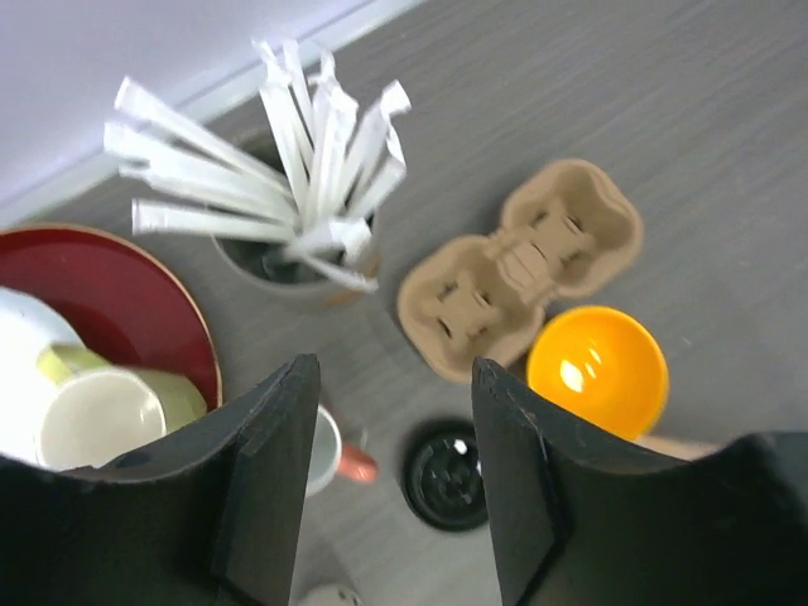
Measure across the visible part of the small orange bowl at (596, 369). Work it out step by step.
Physical size ≈ 11.2 cm
Edges: (540, 333), (667, 398)
Apparent size = sqrt((667 - 540)^2 + (398 - 333)^2) = 143 px
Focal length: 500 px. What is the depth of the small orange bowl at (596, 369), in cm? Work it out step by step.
Depth = focal length * physical size / apparent size = 500 * 11.2 / 143 = 39.2 cm
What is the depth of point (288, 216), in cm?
34.3
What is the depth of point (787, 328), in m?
0.459
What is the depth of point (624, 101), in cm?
48.0
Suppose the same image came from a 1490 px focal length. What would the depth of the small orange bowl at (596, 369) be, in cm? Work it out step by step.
Depth = focal length * physical size / apparent size = 1490 * 11.2 / 143 = 116.7 cm
